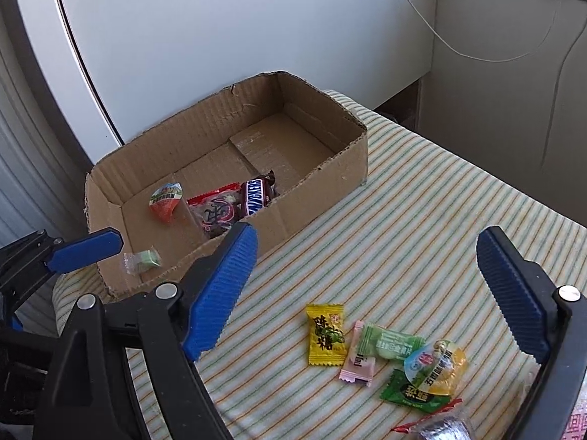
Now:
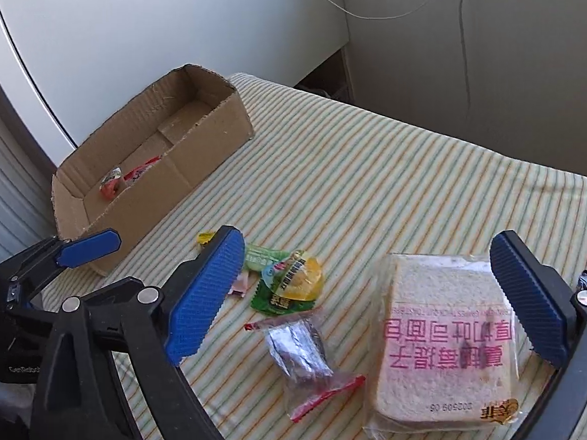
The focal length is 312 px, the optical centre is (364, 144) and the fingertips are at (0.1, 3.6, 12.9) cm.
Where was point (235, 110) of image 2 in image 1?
[360, 154]
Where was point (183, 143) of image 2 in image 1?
[299, 189]
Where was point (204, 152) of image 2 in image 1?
[315, 199]
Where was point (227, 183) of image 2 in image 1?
[337, 239]
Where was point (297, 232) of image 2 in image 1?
[432, 315]
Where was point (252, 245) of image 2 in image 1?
[377, 325]
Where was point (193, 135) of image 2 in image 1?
[312, 181]
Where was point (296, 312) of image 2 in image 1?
[445, 410]
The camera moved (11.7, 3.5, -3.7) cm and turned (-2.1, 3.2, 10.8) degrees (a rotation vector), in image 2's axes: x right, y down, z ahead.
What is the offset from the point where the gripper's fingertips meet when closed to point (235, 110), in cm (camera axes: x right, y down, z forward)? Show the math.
Same point in image 1: (360, 154)
Lens distortion: too large to triangulate
Estimated depth ≈ 30.3 cm
Right of the camera ≈ -13.4 cm
Down from the camera ≈ -3.5 cm
From the fingertips = (right, down, depth) - fingertips = (-13.4, -3.5, 30.3) - (0.1, 3.6, 12.9) = (-13.5, -7.1, 17.4) cm
If I closed now, would that point be between the fingertips? no
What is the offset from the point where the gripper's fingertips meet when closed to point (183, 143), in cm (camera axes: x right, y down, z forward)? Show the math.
Same point in image 1: (299, 189)
Lens distortion: too large to triangulate
Estimated depth ≈ 25.7 cm
Right of the camera ≈ -17.0 cm
Down from the camera ≈ -0.1 cm
From the fingertips = (right, down, depth) - fingertips = (-17.0, -0.1, 25.7) - (0.1, 3.6, 12.9) = (-17.1, -3.7, 12.8) cm
If I closed now, would that point be between the fingertips? no
